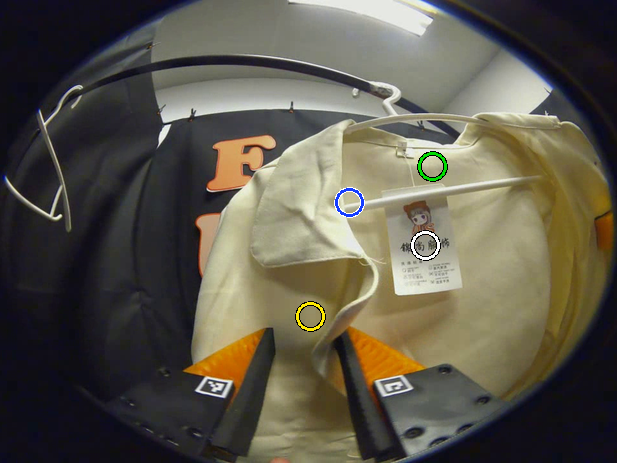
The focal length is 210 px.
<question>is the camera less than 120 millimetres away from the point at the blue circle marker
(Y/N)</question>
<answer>N</answer>
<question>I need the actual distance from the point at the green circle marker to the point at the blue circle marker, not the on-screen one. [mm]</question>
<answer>~82 millimetres</answer>
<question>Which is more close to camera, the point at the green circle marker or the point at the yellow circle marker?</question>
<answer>the point at the yellow circle marker</answer>
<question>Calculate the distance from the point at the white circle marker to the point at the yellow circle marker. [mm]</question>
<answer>~95 millimetres</answer>
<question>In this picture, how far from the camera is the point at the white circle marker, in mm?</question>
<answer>~127 millimetres</answer>
